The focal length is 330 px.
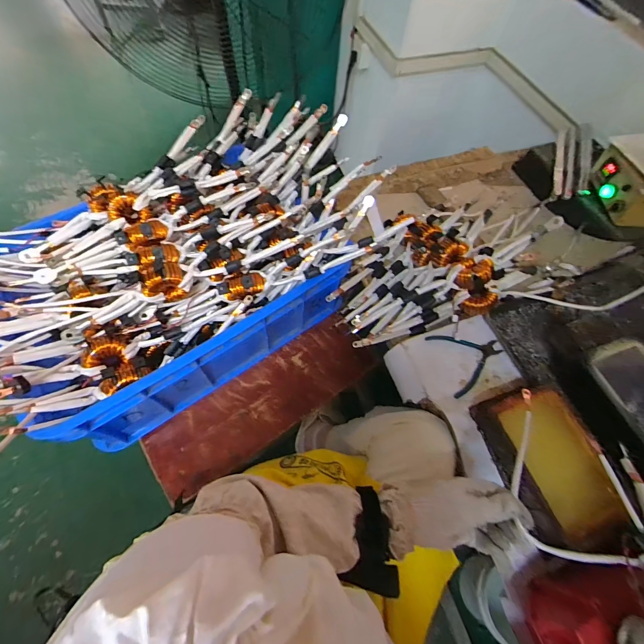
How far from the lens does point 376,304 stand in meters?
0.71

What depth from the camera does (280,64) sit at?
5.483ft

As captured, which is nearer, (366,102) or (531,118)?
(531,118)

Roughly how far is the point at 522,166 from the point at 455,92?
75.2cm

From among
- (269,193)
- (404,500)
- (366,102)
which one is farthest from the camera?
(366,102)

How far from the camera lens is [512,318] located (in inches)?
27.69

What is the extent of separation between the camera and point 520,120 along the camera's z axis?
1207mm

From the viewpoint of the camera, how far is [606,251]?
77.3cm

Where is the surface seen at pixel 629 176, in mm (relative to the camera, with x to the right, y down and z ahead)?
(700, -330, 743)

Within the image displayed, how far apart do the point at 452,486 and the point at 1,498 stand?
1601 millimetres

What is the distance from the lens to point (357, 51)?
54.58 inches

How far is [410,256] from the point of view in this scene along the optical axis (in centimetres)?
75.0

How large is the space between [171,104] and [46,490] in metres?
1.99

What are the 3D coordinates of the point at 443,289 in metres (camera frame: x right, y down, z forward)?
(0.246, -0.066, 0.666)

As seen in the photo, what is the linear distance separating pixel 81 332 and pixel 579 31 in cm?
154.0

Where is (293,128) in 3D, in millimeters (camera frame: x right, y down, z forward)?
(-62, -420, 711)

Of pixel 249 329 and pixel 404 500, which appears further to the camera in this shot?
pixel 249 329

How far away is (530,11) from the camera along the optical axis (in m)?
1.12

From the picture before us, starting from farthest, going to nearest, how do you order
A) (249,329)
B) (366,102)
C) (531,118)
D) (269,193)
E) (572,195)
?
(366,102) > (531,118) > (572,195) > (269,193) > (249,329)

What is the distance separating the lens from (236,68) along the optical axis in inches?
47.81

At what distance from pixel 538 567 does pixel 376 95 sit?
5.122 ft

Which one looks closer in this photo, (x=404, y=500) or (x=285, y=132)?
(x=404, y=500)

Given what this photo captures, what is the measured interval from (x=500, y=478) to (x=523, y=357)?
25.1cm
